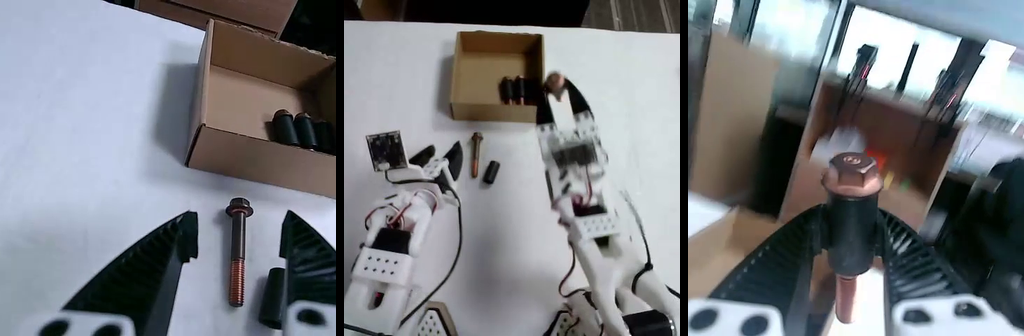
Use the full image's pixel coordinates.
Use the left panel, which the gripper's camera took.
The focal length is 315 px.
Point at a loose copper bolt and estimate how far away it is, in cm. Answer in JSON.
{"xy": [237, 255], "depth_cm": 22.0}
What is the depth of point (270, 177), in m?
0.273
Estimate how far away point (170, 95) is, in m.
0.314
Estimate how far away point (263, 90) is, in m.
0.354
